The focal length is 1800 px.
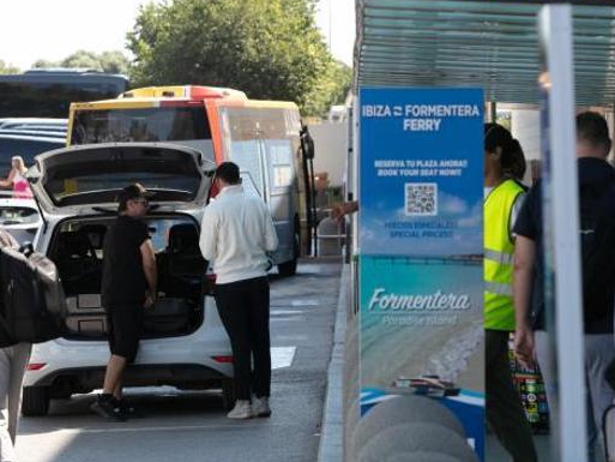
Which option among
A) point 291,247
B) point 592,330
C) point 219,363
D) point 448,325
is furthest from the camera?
point 291,247

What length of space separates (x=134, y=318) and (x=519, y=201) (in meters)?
5.16

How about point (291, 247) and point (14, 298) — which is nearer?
point (14, 298)

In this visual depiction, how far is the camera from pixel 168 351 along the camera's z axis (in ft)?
44.3

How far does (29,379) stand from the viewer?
44.5ft

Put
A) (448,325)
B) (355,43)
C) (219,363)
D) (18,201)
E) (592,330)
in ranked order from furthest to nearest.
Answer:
(18,201) → (219,363) → (355,43) → (448,325) → (592,330)

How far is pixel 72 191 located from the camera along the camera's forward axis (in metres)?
14.0

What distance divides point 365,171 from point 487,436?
11.7ft

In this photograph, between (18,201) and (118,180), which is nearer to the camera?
(118,180)

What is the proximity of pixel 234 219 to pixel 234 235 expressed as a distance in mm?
122

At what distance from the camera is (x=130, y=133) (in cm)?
2772

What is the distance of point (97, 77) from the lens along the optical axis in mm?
42105

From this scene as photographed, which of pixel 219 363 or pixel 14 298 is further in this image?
pixel 219 363

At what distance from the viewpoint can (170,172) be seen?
14464 mm

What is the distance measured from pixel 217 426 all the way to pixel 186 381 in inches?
21.4

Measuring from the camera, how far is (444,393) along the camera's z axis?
28.5 feet

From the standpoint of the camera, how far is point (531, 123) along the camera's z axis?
35644mm

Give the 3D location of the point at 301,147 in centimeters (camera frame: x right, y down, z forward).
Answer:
(-11, -149, 3184)

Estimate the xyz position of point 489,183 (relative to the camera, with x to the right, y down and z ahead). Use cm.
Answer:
(91, -24, 899)

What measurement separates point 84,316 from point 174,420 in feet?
4.31

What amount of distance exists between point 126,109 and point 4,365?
18.5 metres

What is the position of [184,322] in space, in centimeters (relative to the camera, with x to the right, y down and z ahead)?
(-97, 72, 1417)

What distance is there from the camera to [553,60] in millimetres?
3749
